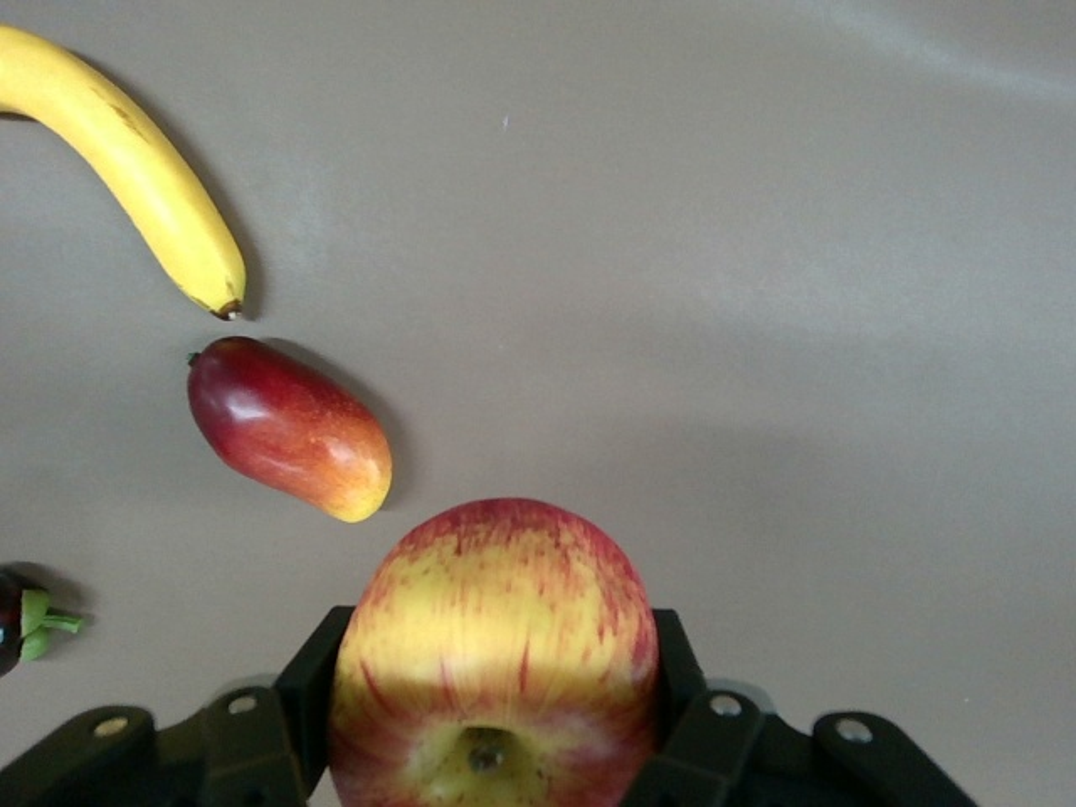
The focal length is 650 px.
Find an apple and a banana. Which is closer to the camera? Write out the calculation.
Apple: pixel (495, 680), depth ~ 11.2 cm
Banana: pixel (51, 88), depth ~ 30.5 cm
Comparison: 11.2 < 30.5
Answer: apple
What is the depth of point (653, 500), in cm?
40.8
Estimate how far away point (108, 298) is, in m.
0.360
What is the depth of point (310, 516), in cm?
39.3
